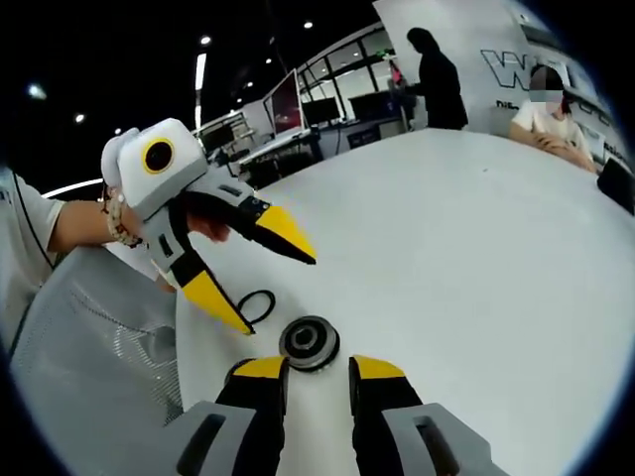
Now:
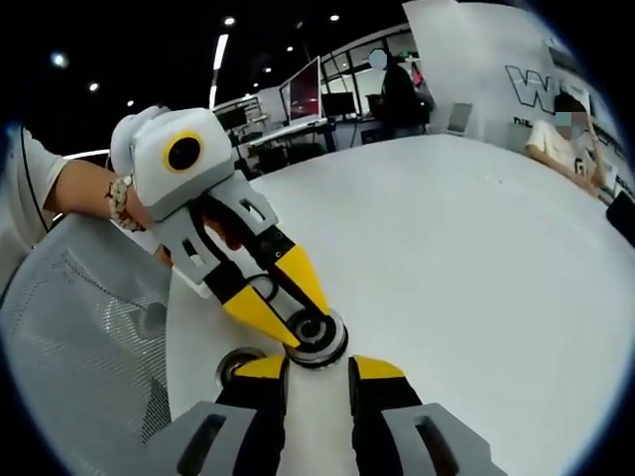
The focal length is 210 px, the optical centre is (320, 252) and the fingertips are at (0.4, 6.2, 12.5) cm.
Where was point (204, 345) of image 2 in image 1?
[212, 360]
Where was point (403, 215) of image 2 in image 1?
[390, 217]
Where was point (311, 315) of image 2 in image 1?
[305, 324]
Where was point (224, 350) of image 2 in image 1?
[230, 362]
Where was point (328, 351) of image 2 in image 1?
[322, 355]
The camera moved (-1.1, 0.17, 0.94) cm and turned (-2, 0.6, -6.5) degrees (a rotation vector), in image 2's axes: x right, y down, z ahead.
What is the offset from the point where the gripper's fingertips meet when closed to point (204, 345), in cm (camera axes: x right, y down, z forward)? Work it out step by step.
Same point in image 1: (212, 360)
Lens distortion: too large to triangulate
Depth ≈ 14.5 cm
Right of the camera ≈ -9.7 cm
Down from the camera ≈ 7.8 cm
From the fingertips = (right, down, depth) - fingertips = (-9.7, 7.8, 14.5) - (0.4, 6.2, 12.5) = (-10.1, 1.6, 2.0) cm
Between the fingers? no
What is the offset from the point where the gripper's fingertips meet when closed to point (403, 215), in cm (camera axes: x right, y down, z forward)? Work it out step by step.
Same point in image 1: (390, 217)
Lens distortion: too large to triangulate
Depth ≈ 23.5 cm
Right of the camera ≈ 10.0 cm
Down from the camera ≈ -4.4 cm
From the fingertips = (right, down, depth) - fingertips = (10.0, -4.4, 23.5) - (0.4, 6.2, 12.5) = (9.6, -10.6, 11.0) cm
Between the fingers? no
